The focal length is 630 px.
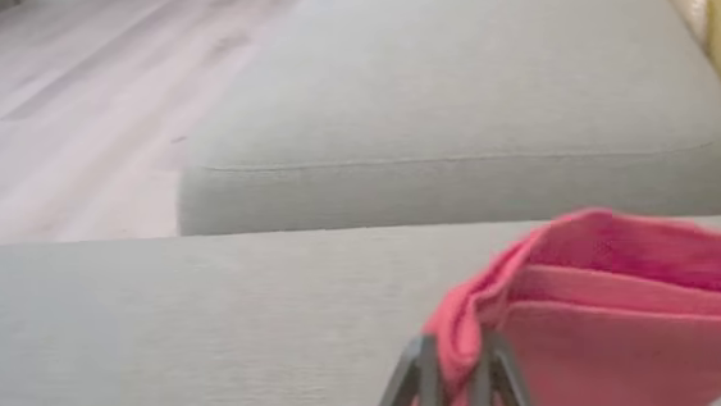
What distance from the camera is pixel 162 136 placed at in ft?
5.111

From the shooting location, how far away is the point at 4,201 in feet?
4.590

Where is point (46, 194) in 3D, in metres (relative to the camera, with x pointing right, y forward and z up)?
(-0.638, 1.400, 0.011)

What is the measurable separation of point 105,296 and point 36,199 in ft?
3.676

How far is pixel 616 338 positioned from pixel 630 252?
2.2 centimetres

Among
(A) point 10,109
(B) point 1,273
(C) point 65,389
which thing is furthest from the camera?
(A) point 10,109

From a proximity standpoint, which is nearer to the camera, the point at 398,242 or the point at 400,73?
the point at 398,242

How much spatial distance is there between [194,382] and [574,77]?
1.521ft

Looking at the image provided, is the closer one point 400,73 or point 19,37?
point 400,73

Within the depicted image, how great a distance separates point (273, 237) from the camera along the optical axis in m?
0.440

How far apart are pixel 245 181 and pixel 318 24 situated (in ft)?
1.024

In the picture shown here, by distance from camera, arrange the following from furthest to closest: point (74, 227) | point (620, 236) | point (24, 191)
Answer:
1. point (24, 191)
2. point (74, 227)
3. point (620, 236)

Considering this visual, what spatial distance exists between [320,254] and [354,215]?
18.5 centimetres

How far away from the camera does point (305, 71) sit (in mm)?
701

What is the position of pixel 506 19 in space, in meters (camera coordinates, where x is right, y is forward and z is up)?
(0.168, 0.744, 0.208)

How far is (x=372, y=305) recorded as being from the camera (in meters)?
0.333

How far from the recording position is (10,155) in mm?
1595

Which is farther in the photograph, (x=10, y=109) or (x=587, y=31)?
(x=10, y=109)

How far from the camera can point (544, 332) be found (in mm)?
117

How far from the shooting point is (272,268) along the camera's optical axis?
0.387m

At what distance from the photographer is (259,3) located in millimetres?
2458

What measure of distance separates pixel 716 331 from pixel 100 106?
72.19 inches

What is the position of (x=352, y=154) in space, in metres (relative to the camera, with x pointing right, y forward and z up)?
(-0.006, 0.583, 0.042)
